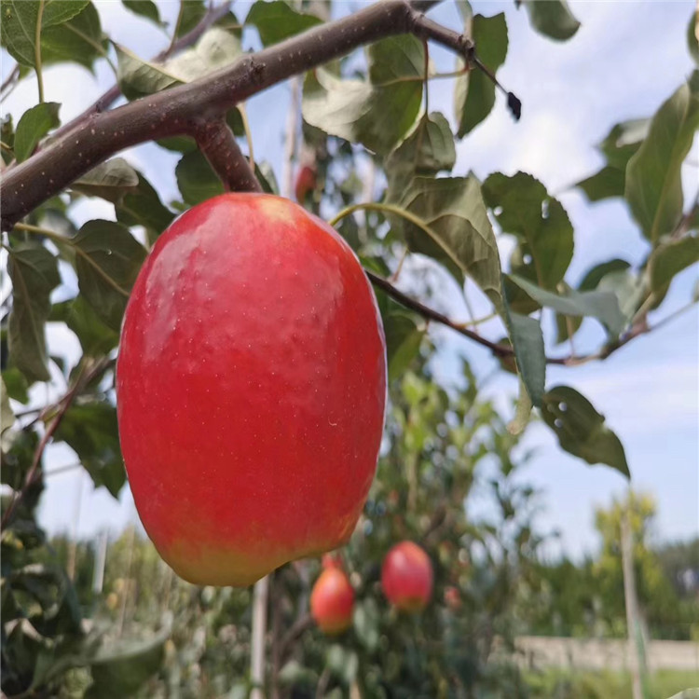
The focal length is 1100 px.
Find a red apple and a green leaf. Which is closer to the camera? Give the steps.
Red apple: pixel (251, 390), depth ≈ 21.3 cm
Green leaf: pixel (30, 307), depth ≈ 28.7 cm
Depths: 21.3 < 28.7
Closer to the camera: red apple
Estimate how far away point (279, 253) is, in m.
0.22
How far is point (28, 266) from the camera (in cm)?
27.9
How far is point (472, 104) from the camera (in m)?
0.29
